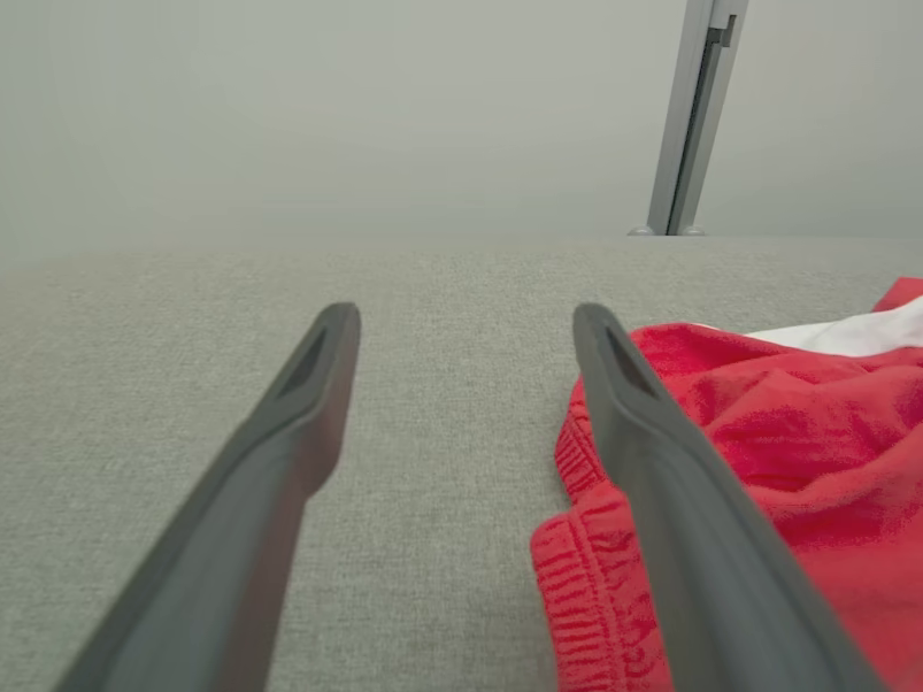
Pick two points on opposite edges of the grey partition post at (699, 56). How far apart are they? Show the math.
Actual size ≈ 6.7 cm
Edges: (678, 52), (732, 62)
Apparent size = √((732 - 678)² + (62 - 52)²) = 55 px
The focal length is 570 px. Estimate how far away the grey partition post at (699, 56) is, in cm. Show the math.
Distance from the camera = focal length × actual size / apparent size = 570 × 6.7 / 55 = 69.4 cm
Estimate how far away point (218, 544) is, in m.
0.06
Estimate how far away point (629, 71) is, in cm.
66.3
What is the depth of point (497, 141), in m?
0.70
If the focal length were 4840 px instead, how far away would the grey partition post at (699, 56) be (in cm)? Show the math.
Distance from the camera = focal length × actual size / apparent size = 4840 × 6.7 / 55 = 589.6 cm
